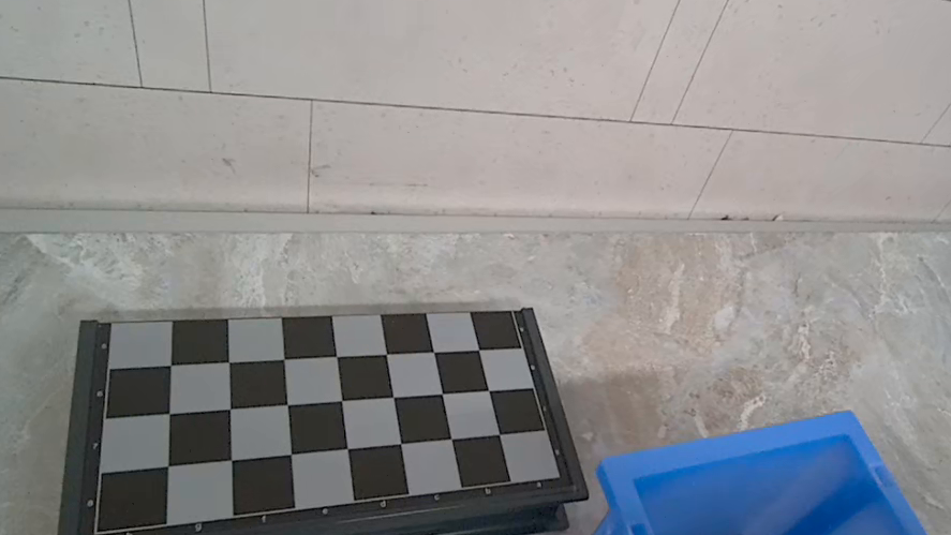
Find the true width of the black-and-grey checkerboard at (x=264, y=419). Measure in inches.
4.1
camera to the black-and-grey checkerboard at (x=264, y=419) distance pls
Measure in inches.
14.1
